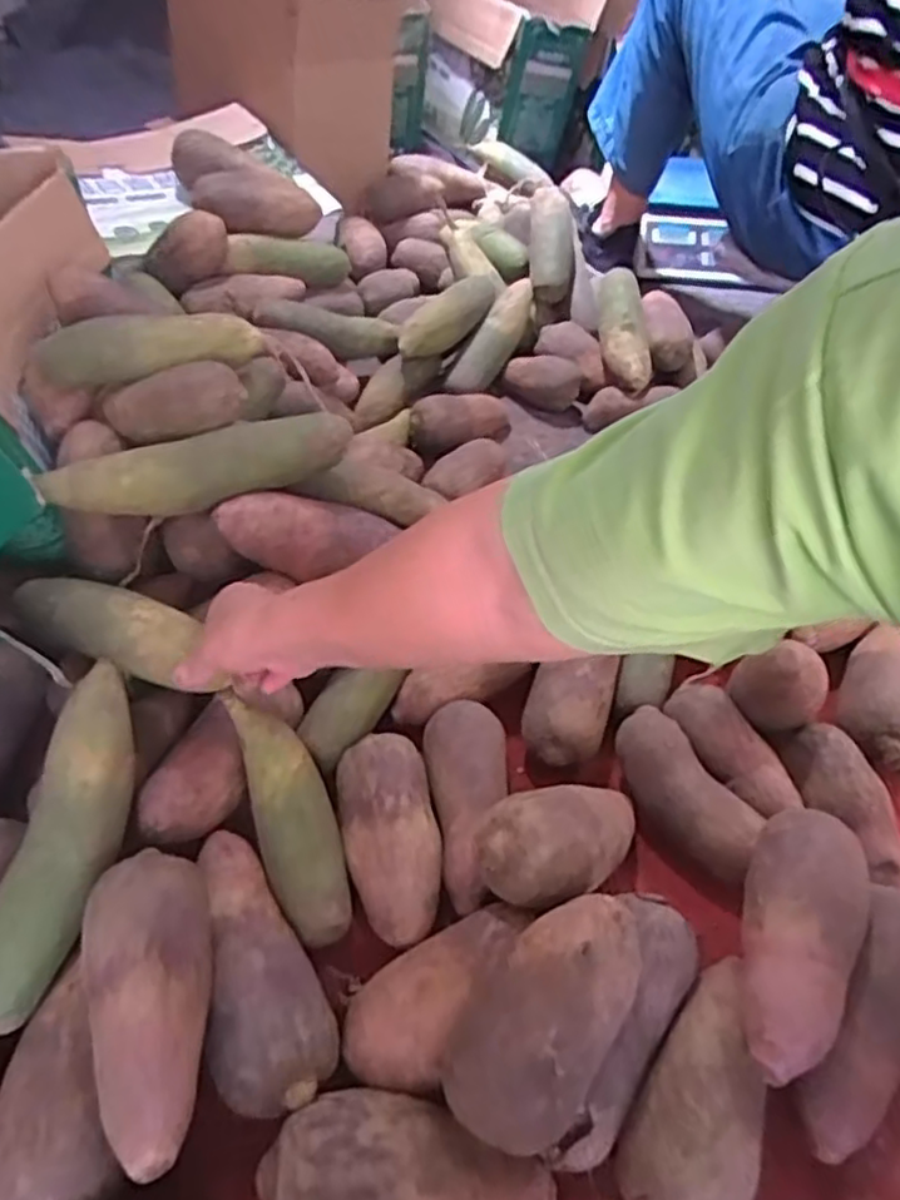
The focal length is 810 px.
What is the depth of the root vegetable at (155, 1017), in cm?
45.0
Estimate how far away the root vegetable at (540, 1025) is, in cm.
47.6
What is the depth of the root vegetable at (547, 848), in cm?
58.1
